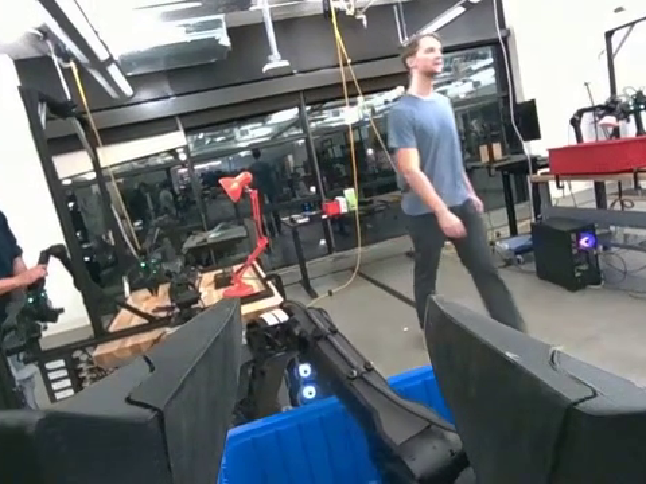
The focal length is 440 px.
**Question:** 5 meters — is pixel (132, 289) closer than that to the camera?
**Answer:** Yep

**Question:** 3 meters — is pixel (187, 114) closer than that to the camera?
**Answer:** Nope

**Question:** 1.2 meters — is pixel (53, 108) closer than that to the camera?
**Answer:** Nope

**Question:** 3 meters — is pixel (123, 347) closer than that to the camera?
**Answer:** Yep

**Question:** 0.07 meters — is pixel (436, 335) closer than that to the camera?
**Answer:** Nope

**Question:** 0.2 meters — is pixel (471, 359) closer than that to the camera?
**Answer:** Yep

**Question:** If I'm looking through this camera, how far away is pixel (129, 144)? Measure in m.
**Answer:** Estimated at 5.16 meters.

